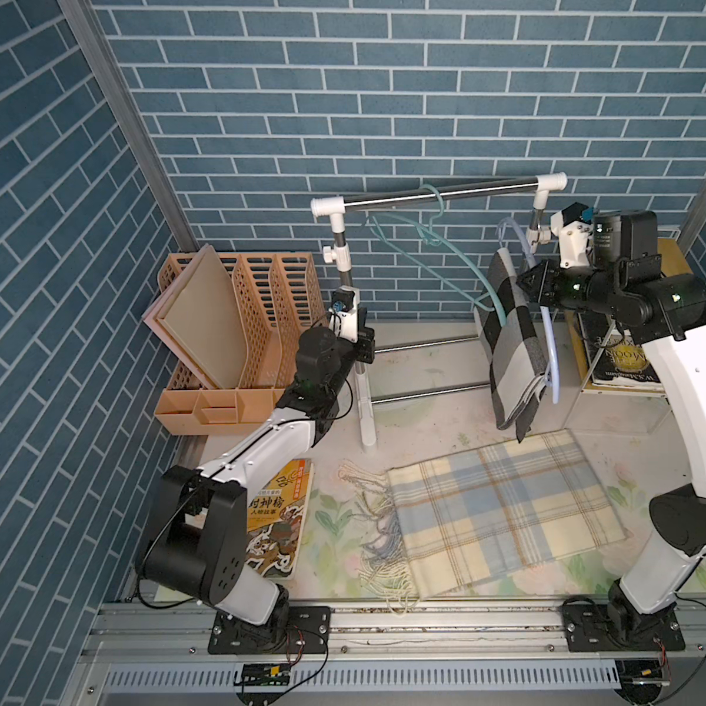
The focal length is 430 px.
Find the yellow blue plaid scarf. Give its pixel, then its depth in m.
(483, 513), 0.879 m
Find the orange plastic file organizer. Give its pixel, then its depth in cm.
(265, 314), 113.0 cm
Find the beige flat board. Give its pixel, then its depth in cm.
(208, 325), 96.9 cm
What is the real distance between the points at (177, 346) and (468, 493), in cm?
66.5
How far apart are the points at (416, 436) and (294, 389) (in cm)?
39.9
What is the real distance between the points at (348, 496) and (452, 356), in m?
0.45
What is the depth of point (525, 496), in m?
0.90
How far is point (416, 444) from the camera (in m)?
0.99
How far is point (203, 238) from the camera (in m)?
1.06
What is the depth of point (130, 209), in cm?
86.0
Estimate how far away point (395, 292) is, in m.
1.19
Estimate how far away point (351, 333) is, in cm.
73.4
